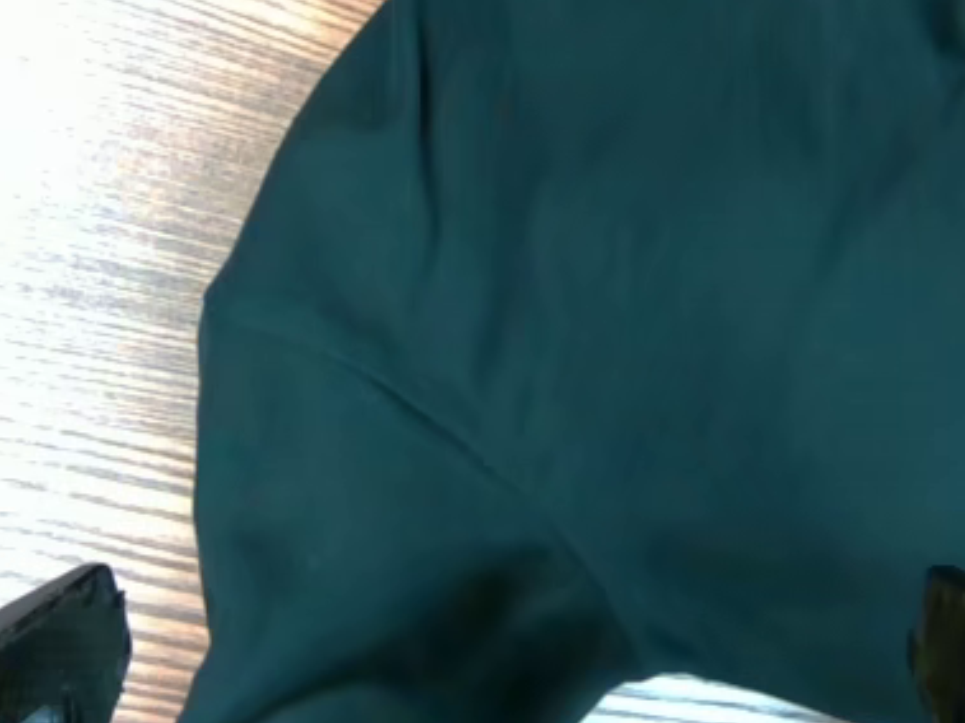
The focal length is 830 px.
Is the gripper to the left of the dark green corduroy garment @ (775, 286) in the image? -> Yep
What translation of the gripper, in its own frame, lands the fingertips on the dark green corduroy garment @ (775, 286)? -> 8.7 cm to the right, then 4.5 cm down, then 19.2 cm forward
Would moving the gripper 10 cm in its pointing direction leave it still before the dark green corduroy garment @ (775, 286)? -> Yep
